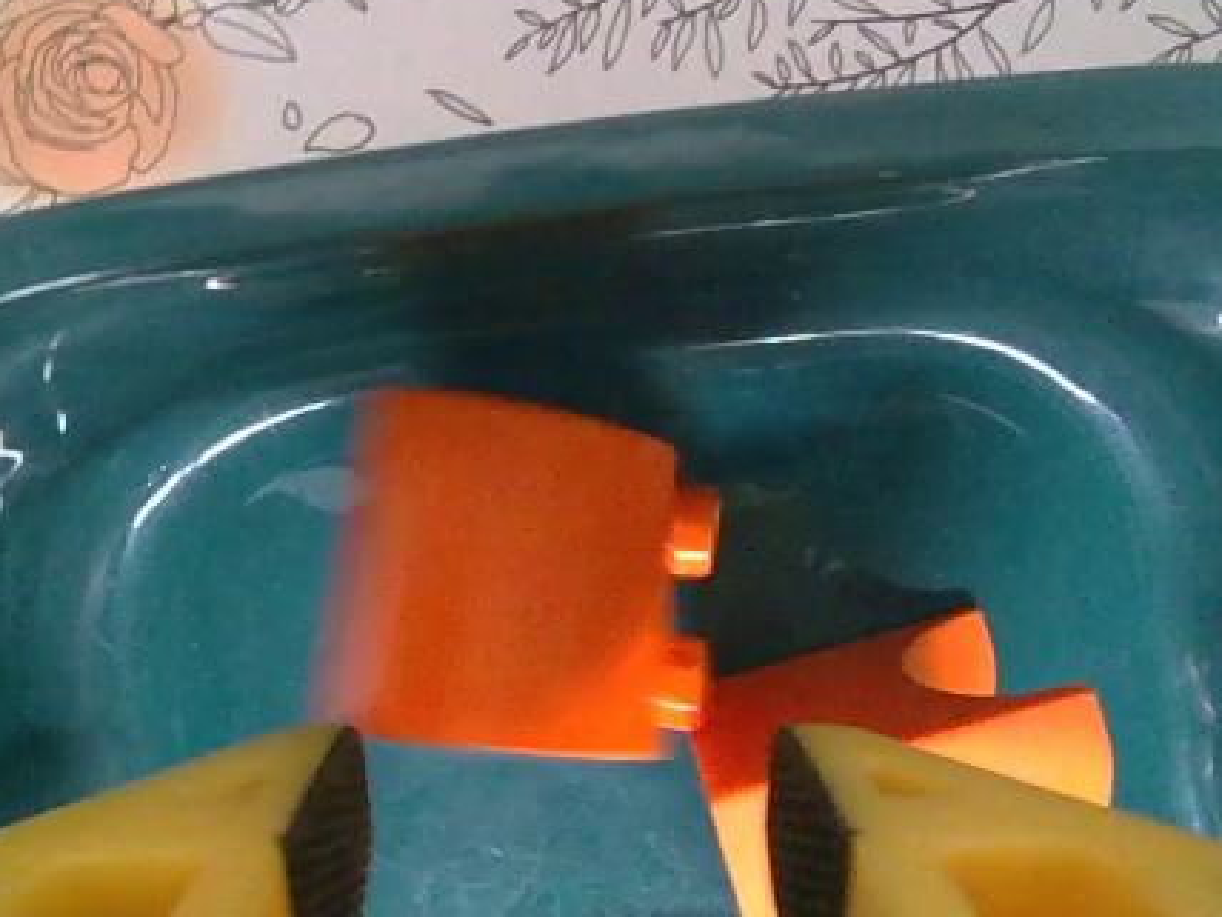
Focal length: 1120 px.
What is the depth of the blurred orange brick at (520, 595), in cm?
11.7
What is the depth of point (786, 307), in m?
0.12
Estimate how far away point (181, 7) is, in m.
0.14
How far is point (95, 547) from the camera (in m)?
0.13
